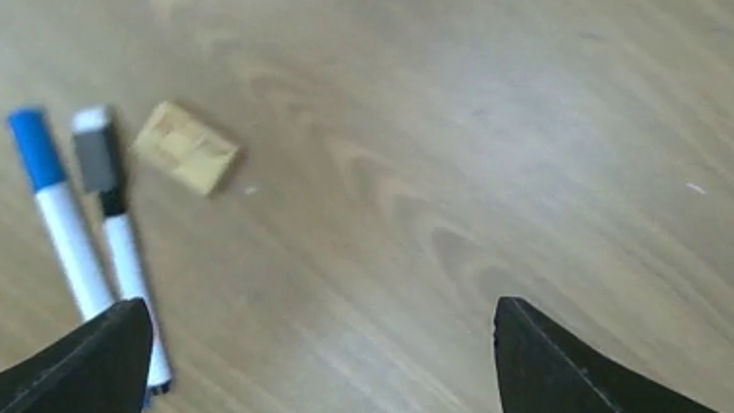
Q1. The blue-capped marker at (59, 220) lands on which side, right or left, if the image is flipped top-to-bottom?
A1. left

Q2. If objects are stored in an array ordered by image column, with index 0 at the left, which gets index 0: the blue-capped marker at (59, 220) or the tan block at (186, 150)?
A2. the blue-capped marker

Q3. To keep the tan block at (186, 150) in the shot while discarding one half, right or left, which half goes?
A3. right

